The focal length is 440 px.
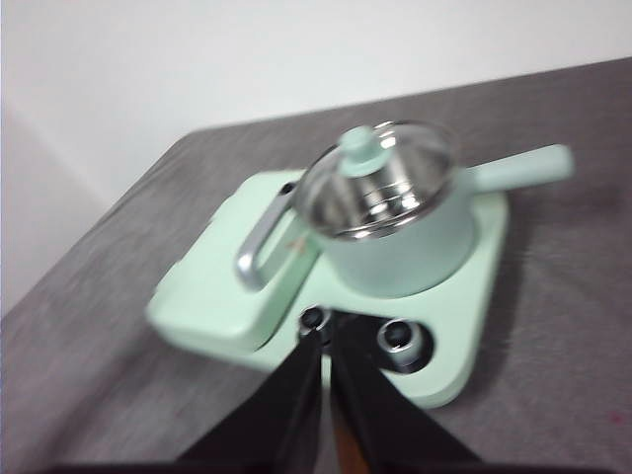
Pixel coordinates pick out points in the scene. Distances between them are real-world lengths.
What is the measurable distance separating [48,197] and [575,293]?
4.668 feet

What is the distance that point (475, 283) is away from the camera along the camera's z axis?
1.279 ft

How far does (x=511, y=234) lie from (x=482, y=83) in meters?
0.36

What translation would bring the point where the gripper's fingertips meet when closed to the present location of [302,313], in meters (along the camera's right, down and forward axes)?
(-0.021, 0.044, 0.295)

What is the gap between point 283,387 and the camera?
89 mm

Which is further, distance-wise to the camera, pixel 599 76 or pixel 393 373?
pixel 599 76

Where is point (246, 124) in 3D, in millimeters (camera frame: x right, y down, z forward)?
(-176, -252, 1013)

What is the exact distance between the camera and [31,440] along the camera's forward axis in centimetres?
54.6

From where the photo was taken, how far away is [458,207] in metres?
0.38

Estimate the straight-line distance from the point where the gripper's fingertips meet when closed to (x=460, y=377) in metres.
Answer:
0.26

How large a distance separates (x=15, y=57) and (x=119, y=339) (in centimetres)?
97.6

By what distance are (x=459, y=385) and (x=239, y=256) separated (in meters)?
0.23

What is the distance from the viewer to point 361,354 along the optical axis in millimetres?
106

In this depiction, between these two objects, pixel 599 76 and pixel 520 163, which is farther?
pixel 599 76

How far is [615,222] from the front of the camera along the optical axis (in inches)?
17.47

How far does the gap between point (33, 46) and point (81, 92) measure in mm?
145

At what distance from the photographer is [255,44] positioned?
865 mm

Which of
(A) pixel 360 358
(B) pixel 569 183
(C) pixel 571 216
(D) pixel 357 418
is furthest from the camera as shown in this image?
(B) pixel 569 183

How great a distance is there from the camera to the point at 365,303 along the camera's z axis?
42.2 cm

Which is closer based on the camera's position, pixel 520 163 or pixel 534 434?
pixel 534 434

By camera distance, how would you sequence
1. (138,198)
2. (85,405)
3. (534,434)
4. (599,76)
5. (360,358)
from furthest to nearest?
(138,198) → (599,76) → (85,405) → (534,434) → (360,358)

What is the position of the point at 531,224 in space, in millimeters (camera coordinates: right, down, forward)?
(224, -12, 483)

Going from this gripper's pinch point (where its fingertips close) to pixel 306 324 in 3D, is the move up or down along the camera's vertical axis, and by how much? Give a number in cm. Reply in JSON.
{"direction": "down", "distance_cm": 5.2}

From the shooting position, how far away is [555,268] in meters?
0.43

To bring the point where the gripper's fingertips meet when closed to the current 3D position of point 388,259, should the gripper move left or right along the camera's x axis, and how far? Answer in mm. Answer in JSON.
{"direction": "right", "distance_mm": 54}

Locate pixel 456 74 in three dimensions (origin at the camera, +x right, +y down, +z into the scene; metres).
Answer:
(0.223, -0.271, 0.752)

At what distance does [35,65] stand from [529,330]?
1.32 m
